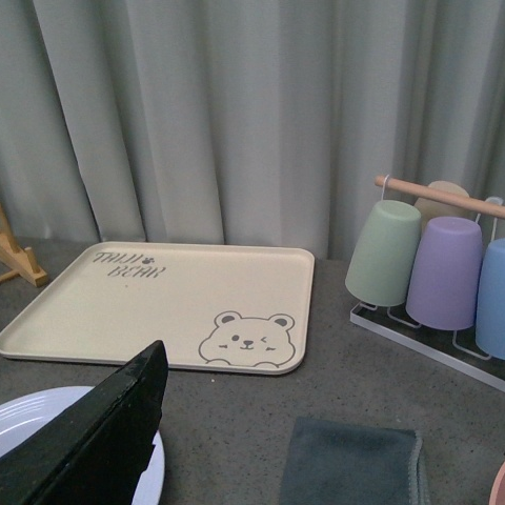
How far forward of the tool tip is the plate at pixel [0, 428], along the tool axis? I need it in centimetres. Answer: roughly 18.1 centimetres
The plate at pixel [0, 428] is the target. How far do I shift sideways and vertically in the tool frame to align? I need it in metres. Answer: 0.289 metres left; 0.266 metres down
